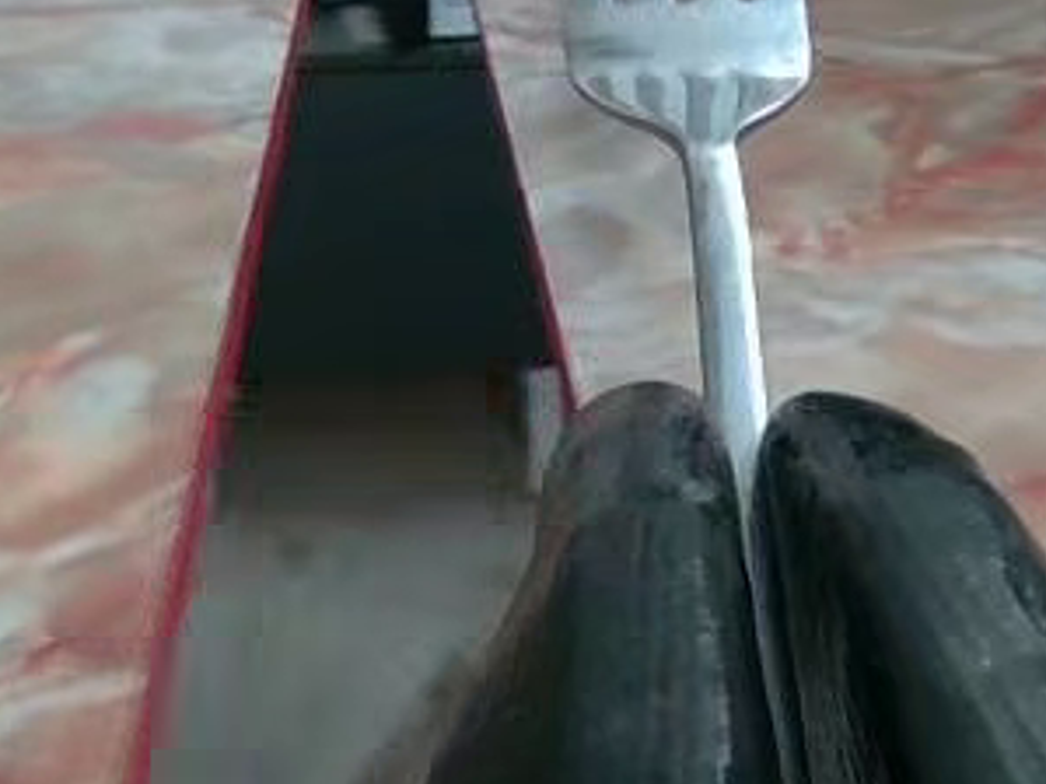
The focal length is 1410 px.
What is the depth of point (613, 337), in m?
0.400
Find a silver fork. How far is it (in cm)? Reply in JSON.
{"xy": [704, 68], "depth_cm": 13.3}
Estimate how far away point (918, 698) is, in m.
0.064
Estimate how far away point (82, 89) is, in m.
0.628
